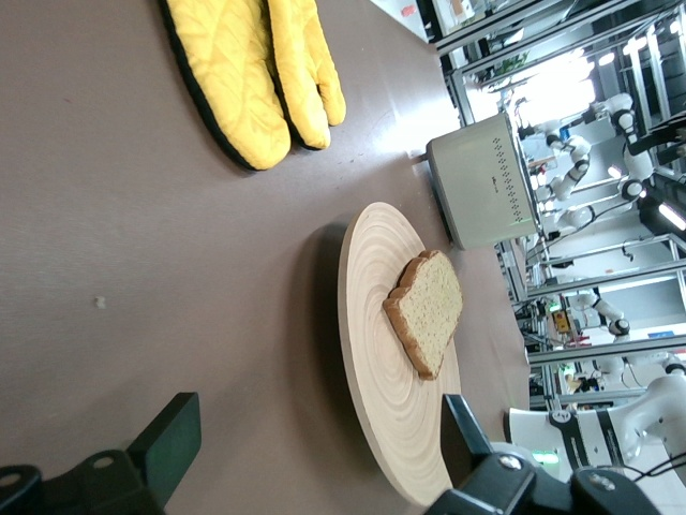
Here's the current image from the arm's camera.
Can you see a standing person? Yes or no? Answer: no
the depth at pixel (170, 73) (millimeters)? No need to be exact. Don't use digits. Answer: two hundred seventy-five millimetres
Find a plate and give the pixel. Answer: (390, 428)
Depth check: is pixel (625, 353) in front of pixel (93, 341) from the camera's point of view? Yes or no? Answer: no
